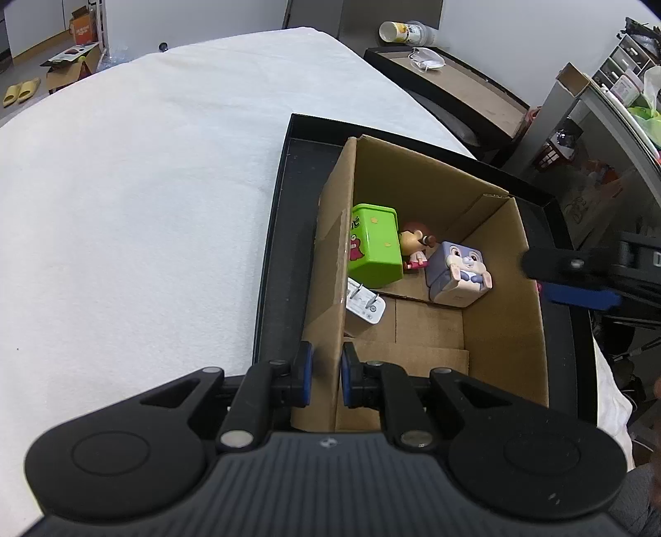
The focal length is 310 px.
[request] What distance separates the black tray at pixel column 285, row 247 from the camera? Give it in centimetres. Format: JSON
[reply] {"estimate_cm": 26.6}
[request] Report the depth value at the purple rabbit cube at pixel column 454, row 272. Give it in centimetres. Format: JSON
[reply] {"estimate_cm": 23.2}
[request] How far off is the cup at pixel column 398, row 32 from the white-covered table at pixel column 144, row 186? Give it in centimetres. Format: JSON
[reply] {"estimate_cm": 71.7}
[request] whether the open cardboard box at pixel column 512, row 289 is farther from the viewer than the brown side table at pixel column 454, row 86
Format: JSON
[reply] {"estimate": false}
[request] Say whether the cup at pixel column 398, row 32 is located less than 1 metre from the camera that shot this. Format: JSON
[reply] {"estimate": true}
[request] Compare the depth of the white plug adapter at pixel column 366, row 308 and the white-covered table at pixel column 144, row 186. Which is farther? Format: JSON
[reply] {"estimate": "white-covered table"}
